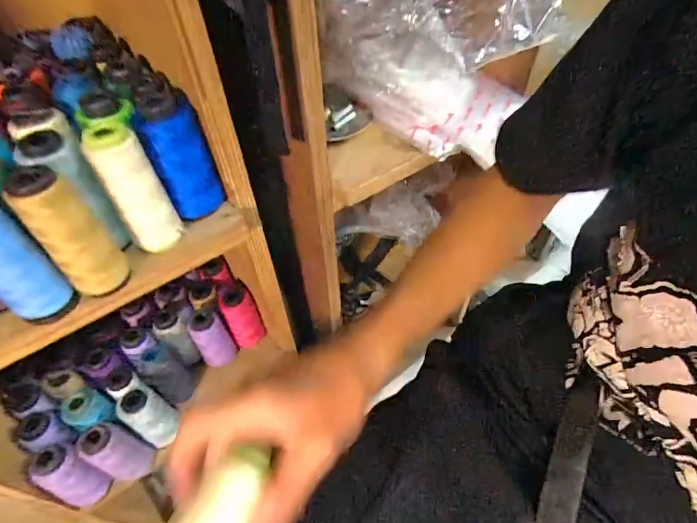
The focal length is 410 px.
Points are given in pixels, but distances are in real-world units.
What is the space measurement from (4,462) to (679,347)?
664 millimetres

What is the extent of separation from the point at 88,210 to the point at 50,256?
4.4cm

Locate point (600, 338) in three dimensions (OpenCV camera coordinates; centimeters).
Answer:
(16.8, 5.1, 26.6)

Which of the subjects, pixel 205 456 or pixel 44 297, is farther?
pixel 44 297

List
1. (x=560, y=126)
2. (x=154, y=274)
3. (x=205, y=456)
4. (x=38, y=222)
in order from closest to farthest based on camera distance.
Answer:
1. (x=205, y=456)
2. (x=560, y=126)
3. (x=38, y=222)
4. (x=154, y=274)

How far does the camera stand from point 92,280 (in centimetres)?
34.7

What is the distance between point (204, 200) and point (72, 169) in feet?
0.367

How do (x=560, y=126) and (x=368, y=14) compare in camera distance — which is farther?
(x=368, y=14)

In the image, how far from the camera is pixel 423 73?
21.20 inches

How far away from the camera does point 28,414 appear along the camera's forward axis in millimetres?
522

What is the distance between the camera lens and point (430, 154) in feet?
1.669

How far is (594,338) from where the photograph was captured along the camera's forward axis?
0.885 feet

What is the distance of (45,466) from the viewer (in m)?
0.469

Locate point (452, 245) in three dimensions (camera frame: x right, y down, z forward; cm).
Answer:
(8.8, -1.4, 34.2)

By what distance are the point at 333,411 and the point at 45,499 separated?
0.454 metres

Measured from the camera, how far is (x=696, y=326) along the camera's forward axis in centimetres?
18.4

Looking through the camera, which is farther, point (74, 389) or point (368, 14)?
point (74, 389)

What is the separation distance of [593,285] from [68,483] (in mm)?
582

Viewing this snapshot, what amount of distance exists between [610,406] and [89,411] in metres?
0.556

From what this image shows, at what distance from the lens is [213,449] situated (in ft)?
0.771

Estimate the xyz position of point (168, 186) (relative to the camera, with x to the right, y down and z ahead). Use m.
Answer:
(-0.162, -0.068, 0.381)

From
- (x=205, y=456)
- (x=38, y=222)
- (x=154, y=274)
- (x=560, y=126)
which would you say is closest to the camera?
(x=205, y=456)

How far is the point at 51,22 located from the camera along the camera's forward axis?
0.509 metres
